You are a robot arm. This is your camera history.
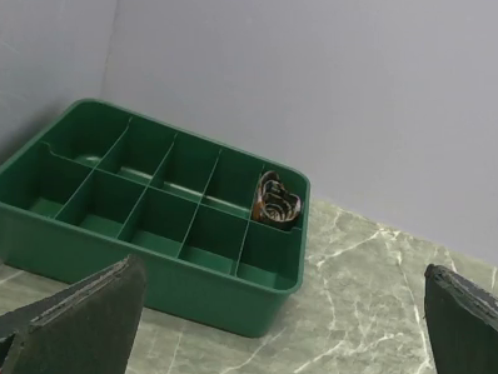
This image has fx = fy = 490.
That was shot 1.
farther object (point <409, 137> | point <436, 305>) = point <409, 137>
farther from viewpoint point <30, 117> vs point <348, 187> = point <348, 187>
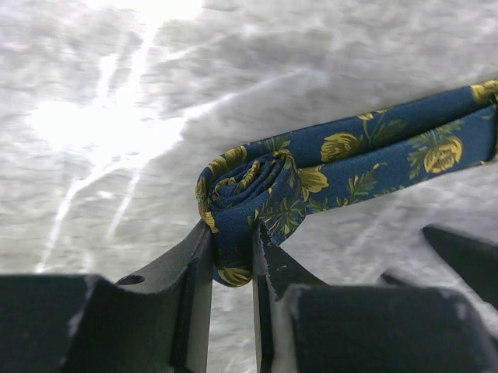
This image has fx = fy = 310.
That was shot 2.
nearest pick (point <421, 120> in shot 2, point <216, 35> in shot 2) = point <216, 35> in shot 2
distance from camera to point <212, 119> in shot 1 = 75 cm
